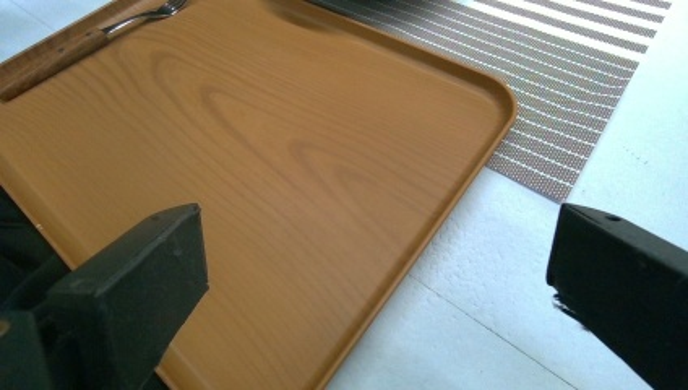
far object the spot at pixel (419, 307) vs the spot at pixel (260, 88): The spot at pixel (260, 88)
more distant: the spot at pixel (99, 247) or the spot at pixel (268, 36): The spot at pixel (268, 36)
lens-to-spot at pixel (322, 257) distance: 19.7 cm
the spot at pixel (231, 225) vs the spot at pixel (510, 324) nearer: The spot at pixel (510, 324)
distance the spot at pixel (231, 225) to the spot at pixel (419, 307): 11.8 cm
